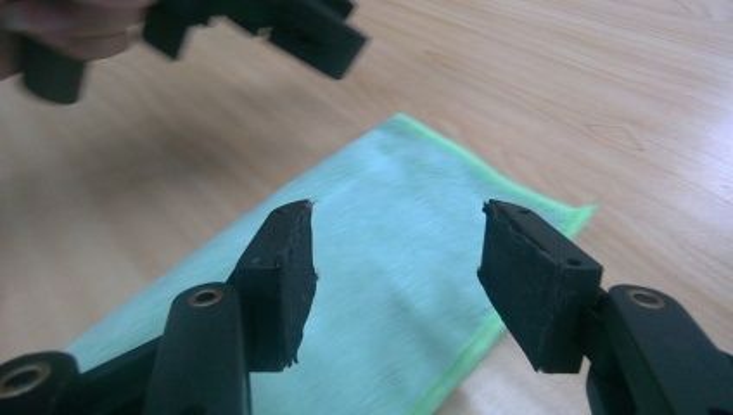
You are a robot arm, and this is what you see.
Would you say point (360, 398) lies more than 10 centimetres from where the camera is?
yes
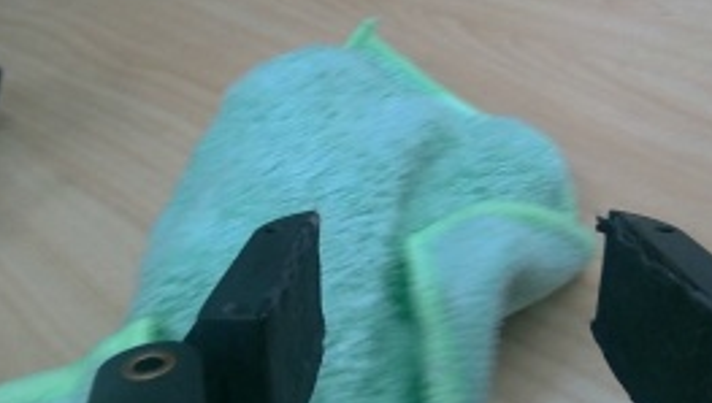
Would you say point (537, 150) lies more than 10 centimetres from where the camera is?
yes
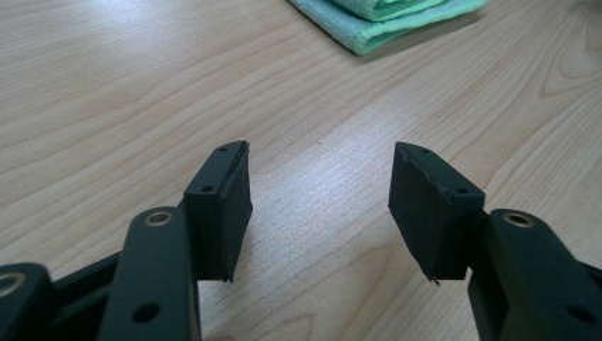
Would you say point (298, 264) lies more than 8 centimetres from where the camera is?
yes
